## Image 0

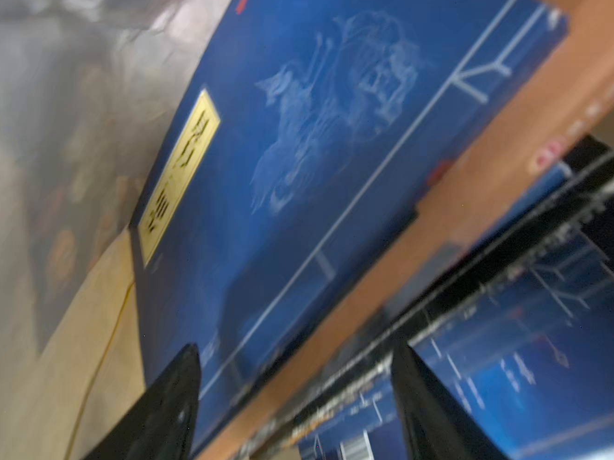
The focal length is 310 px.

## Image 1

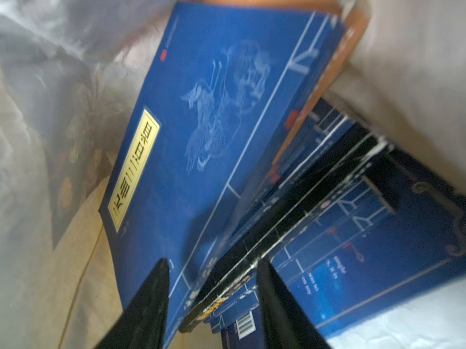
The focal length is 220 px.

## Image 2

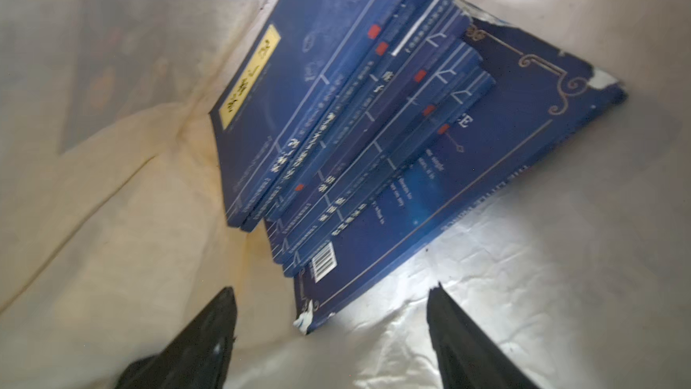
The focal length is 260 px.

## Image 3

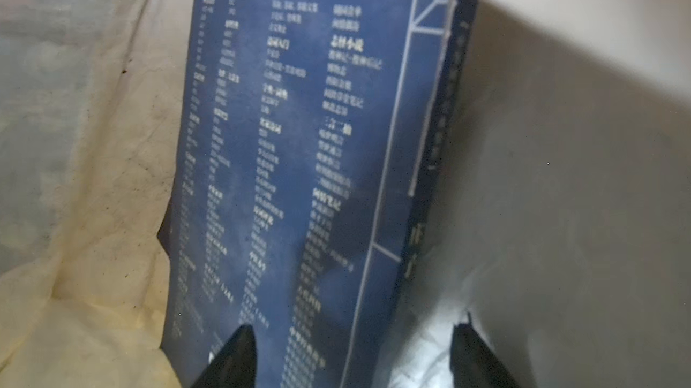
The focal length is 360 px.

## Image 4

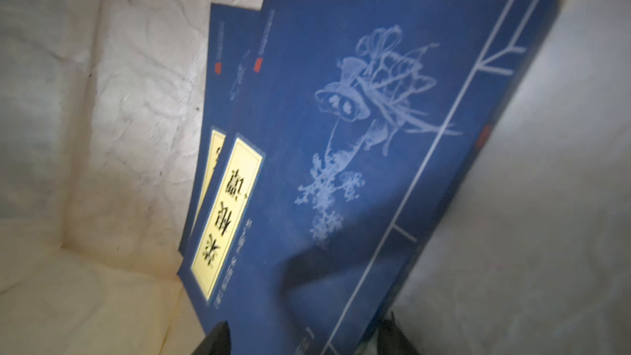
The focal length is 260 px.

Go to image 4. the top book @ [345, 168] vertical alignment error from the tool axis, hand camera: 5.3 cm up
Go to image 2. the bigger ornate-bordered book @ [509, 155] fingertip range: 10.9 cm
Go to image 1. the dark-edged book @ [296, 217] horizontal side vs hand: right
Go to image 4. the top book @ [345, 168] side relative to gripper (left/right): right
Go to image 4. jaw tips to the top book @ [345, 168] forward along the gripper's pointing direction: 2.7 cm
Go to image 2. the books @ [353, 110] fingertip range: 10.6 cm
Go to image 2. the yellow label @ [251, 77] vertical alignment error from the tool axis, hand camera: 4.3 cm up
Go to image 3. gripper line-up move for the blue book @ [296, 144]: 2.0 cm to the left, 3.8 cm up
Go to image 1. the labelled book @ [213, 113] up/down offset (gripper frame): 5.5 cm up
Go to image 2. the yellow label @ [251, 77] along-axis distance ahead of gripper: 16.9 cm
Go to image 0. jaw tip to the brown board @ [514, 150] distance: 7.9 cm
